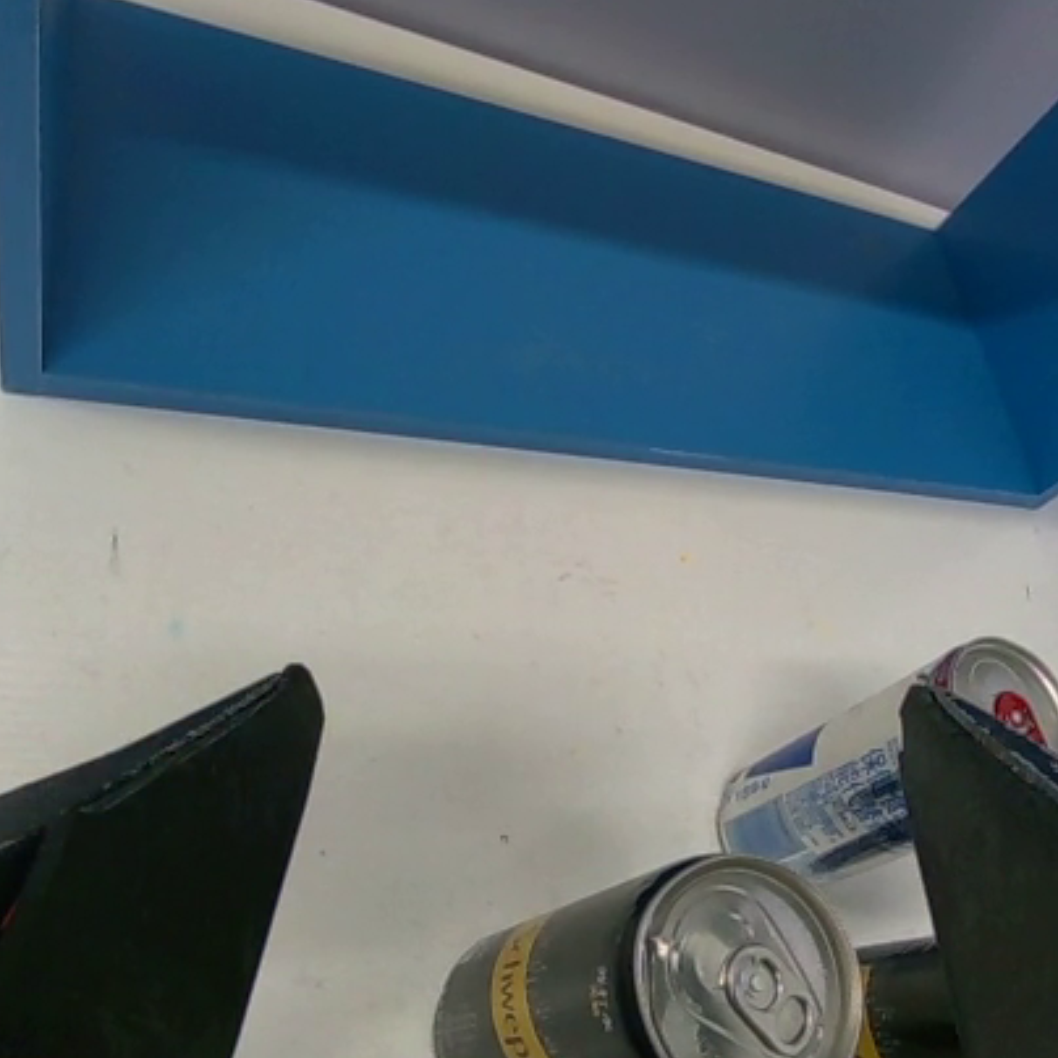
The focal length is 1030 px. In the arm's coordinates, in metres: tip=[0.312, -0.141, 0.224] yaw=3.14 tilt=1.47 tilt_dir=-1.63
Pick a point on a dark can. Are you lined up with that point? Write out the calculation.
Dark can: pixel (650, 1006)
Going straight down, the gripper lands at: (297, 973)
Error right in the image ≈ 0.044 m
Error up in the image ≈ -0.027 m
Image right, in the arm's axes = (cos(yaw), sin(yaw)) = (cos(3.14), sin(3.14)) = (-1.000, 0.002)
Image up, in the arm's axes = (-sin(yaw), cos(yaw)) = (-0.002, -1.000)
Move = error right × image right + error up × image up = 0.044 × (-1.000, 0.002) + (-0.027) × (-0.002, -1.000) = (-0.044, 0.027) m
New position = tip + move = (0.312, -0.141) + (-0.044, 0.027) = (0.268, -0.114) m
Length of the move = √((-0.044)² + 0.027²) = 0.052 m
Lined up (within 0.02 m)? 0.052 ≥ 0.02, so no
